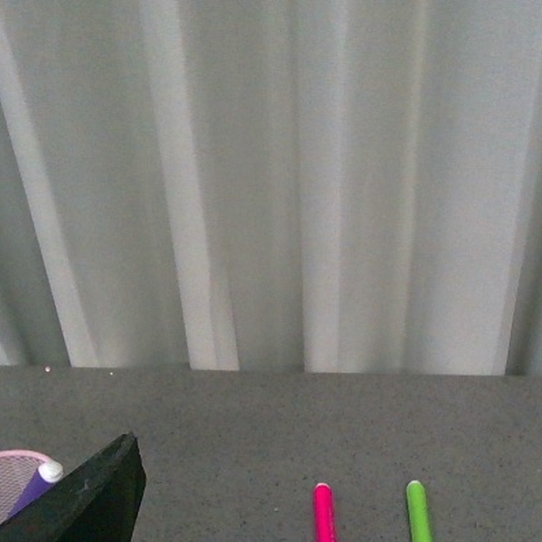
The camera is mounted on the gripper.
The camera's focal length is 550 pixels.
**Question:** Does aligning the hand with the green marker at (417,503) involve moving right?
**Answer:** yes

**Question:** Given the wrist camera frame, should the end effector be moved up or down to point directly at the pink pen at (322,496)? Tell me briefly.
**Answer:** Down.

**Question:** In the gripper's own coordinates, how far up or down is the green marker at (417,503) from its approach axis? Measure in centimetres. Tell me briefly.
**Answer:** The gripper should go 28.5 cm down.

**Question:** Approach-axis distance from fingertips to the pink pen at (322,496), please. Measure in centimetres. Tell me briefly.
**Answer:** That'd be 25.7 cm.

